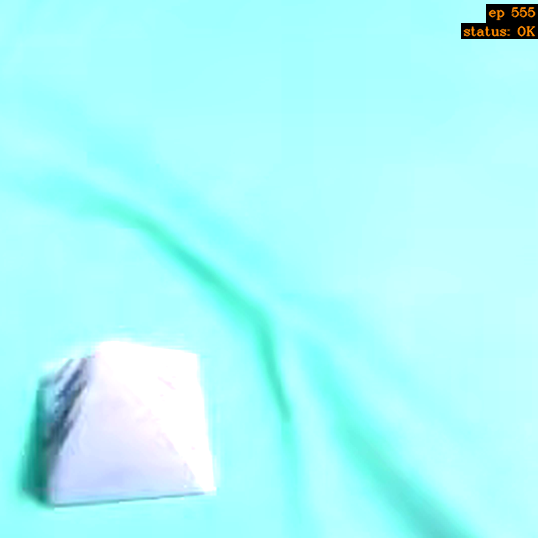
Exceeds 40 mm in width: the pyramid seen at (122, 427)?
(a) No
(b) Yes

(b)

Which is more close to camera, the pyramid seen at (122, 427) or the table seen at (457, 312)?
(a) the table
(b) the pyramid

(b)

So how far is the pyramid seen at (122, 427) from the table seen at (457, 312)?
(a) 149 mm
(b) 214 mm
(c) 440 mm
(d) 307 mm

(a)

